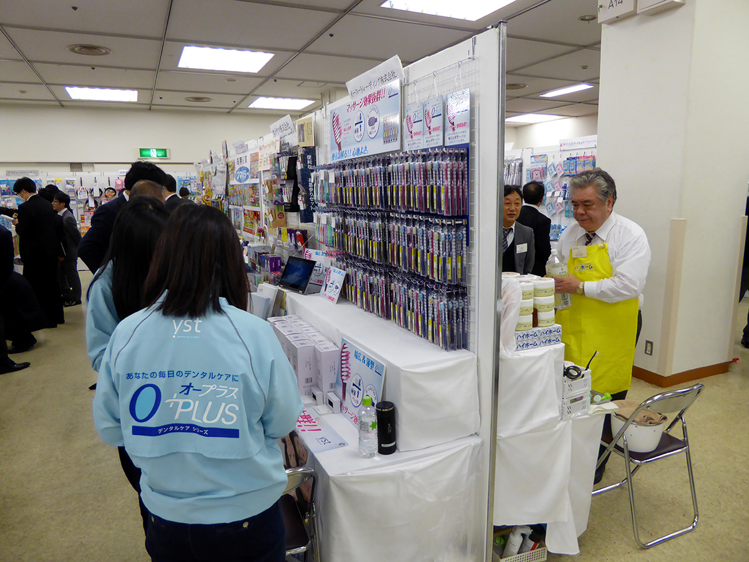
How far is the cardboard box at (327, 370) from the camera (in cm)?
236.4
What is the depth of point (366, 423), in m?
1.778
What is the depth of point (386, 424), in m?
1.851
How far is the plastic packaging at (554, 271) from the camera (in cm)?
252.0
